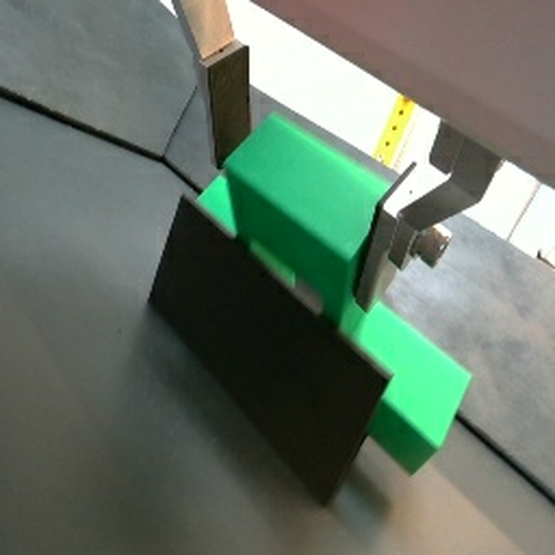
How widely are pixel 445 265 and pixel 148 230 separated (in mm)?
328

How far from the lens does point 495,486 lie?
247 mm

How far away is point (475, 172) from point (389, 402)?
8.6 centimetres

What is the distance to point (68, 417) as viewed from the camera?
0.105m

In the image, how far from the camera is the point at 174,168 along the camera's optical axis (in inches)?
19.49

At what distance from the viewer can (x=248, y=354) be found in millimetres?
155

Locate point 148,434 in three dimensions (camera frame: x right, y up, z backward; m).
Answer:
(-0.043, -0.040, -0.117)

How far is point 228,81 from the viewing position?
0.460 ft

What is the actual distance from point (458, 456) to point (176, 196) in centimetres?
33.9

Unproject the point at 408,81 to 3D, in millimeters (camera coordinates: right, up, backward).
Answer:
(27, 29, -65)

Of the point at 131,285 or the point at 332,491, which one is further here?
the point at 131,285

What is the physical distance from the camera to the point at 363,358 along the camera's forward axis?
0.130m

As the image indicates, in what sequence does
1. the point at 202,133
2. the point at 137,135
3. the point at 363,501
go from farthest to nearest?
the point at 202,133
the point at 137,135
the point at 363,501

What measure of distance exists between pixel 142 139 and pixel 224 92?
1.218ft

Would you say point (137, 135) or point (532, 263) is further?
point (137, 135)

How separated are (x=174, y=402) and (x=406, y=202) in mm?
103

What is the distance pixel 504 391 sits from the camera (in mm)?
325

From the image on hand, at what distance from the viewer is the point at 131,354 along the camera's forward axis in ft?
0.473

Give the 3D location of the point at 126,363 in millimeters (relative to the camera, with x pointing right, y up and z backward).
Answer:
(-59, -26, -139)

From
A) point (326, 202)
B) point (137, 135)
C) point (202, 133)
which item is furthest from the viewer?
point (202, 133)

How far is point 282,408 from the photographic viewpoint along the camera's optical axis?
146 millimetres

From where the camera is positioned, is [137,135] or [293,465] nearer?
[293,465]

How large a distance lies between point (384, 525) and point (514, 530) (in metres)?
0.125
